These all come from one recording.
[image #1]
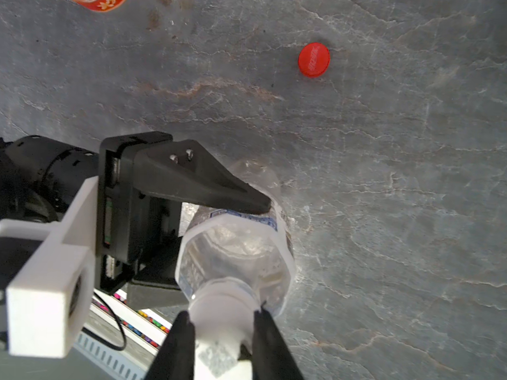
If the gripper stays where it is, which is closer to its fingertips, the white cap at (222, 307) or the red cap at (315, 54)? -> The white cap.
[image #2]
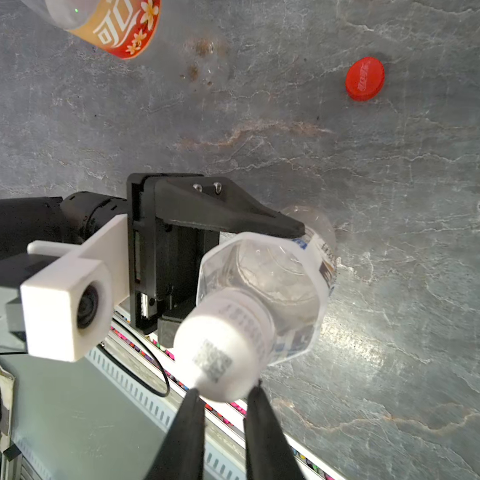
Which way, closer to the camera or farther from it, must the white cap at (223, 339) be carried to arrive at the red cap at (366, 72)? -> Farther.
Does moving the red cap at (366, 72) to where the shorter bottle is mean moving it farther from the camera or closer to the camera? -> Closer.
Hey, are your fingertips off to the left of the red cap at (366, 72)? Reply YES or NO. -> YES.
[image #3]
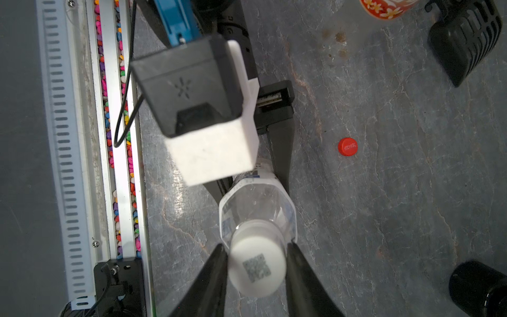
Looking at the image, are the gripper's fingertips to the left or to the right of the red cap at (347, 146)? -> Left.
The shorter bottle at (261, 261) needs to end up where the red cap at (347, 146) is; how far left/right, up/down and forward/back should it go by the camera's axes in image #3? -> 151 mm to the right, then 62 mm up, then 209 mm forward.
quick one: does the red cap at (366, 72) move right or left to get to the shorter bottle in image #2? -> Left.
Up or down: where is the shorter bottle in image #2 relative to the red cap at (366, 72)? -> Down.
